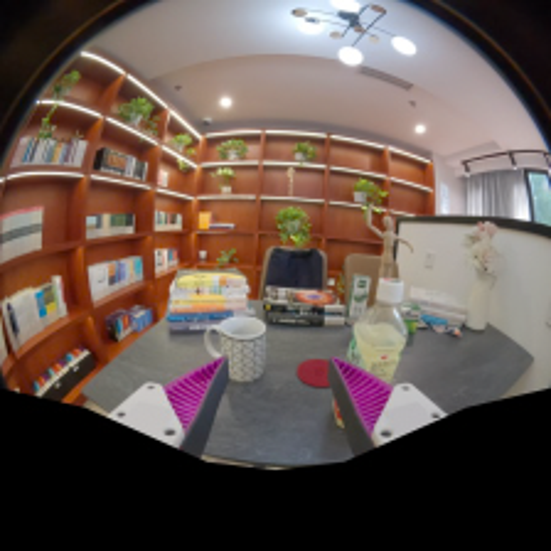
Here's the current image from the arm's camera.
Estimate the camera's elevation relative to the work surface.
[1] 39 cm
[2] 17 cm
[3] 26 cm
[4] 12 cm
[3] 26 cm
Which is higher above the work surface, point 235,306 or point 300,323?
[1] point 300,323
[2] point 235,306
[2] point 235,306
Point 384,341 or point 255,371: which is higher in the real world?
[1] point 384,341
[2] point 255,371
[1] point 384,341
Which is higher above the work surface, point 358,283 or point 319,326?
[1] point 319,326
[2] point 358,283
[2] point 358,283
